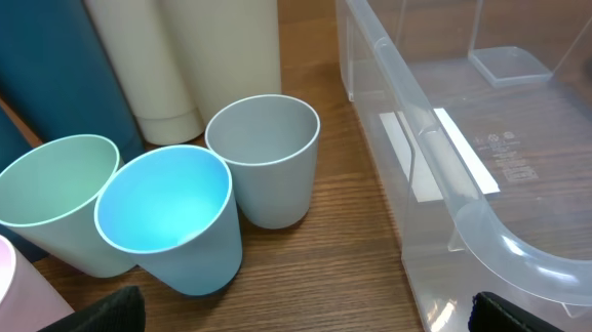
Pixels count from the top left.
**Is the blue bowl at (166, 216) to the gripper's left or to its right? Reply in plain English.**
Relative to the gripper, the blue bowl at (166, 216) is on the left.

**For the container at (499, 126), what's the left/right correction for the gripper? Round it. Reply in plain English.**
Laterally, the container at (499, 126) lies away from the gripper tips by 19 centimeters to the right.

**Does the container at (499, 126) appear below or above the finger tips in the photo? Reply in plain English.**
In the photo, the container at (499, 126) is above the finger tips.

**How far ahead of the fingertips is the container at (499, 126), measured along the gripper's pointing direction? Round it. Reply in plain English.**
The gripper's remaining advance to be level with the container at (499, 126) is 26 centimeters.

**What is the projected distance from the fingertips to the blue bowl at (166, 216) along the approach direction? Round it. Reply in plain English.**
Looking down the gripper's axis, the fingertips are behind the blue bowl at (166, 216) by 13 centimeters.

